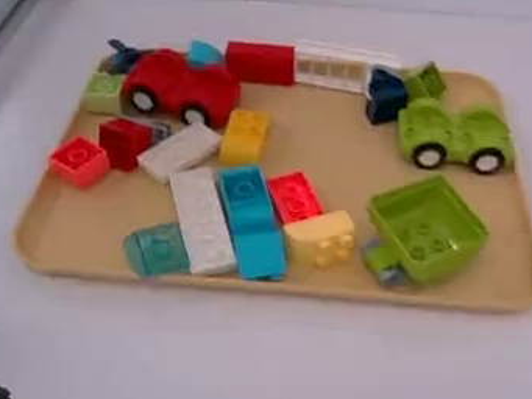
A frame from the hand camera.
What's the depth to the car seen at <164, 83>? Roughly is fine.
about 524 mm

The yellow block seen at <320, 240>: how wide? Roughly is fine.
about 46 mm

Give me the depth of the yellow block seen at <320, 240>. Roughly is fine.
about 418 mm

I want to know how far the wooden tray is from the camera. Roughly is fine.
about 452 mm

